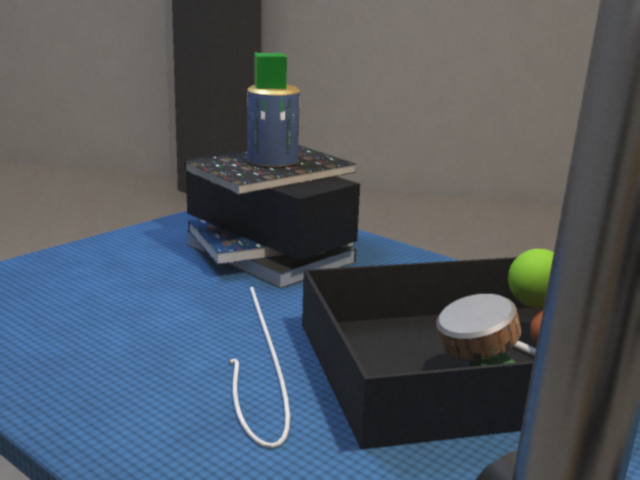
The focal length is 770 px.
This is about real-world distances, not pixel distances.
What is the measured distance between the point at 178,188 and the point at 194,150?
253 millimetres

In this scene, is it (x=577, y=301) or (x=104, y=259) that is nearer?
(x=577, y=301)

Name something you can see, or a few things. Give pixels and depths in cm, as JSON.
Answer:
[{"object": "book", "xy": [260, 178], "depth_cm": 105.2}, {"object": "box", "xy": [281, 212], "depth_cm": 105.2}]

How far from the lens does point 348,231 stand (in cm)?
110.6

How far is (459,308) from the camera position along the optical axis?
0.835 m

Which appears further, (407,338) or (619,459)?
(407,338)

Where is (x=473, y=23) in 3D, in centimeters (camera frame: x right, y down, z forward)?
(72.2, -101.8, 363.1)

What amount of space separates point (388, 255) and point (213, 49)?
2.504 meters

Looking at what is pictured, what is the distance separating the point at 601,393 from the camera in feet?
1.206

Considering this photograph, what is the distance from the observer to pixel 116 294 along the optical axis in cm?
102.3

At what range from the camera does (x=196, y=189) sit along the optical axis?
3.885 ft

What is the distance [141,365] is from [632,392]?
59.6 cm

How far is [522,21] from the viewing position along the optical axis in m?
3.594

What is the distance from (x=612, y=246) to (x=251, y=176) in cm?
75.4

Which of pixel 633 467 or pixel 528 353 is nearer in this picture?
pixel 633 467

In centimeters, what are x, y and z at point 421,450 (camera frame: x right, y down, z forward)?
(9.5, 19.6, 72.1)

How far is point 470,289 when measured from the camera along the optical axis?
989mm

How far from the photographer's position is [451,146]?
384.2 centimetres
